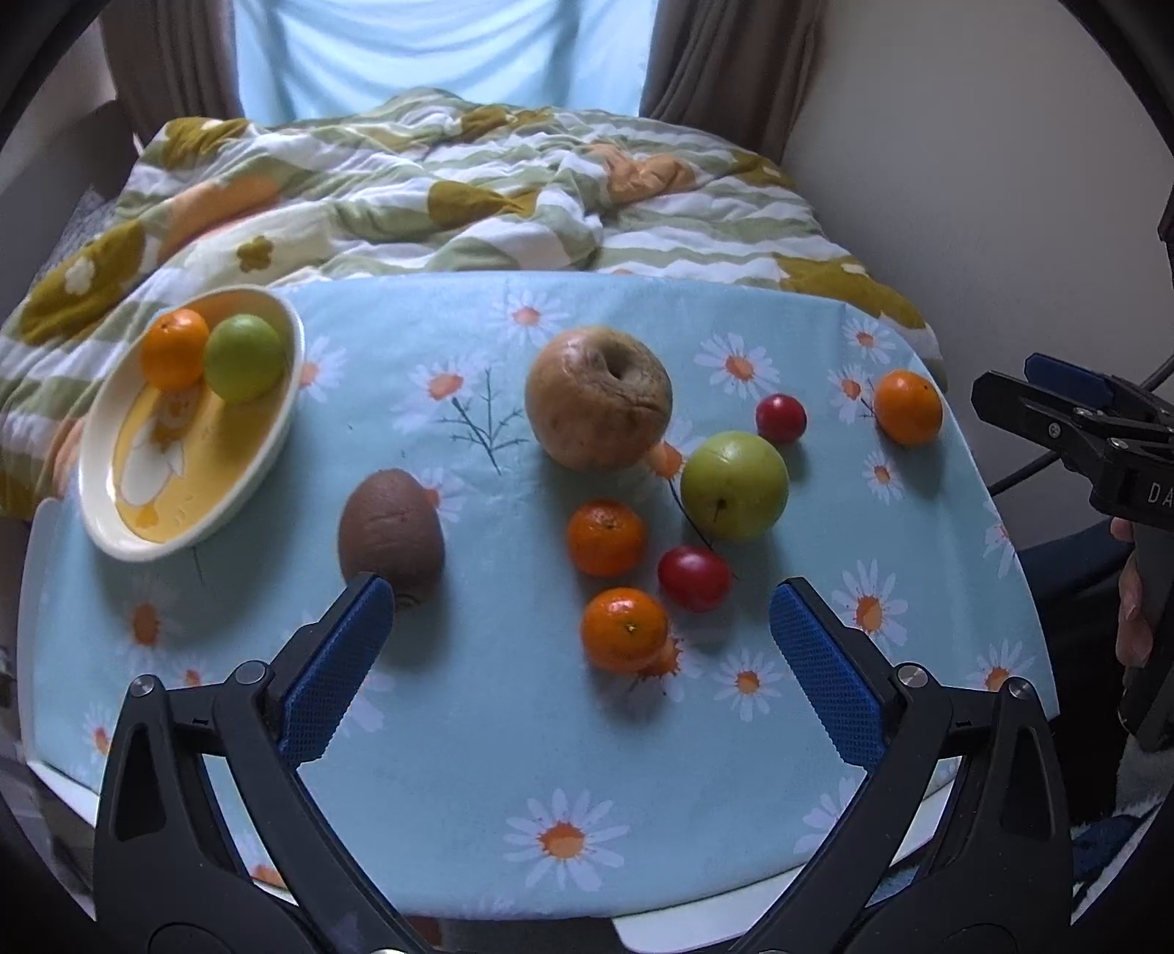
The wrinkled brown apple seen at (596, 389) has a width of 6.7 cm.
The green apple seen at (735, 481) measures 5.2 cm across.
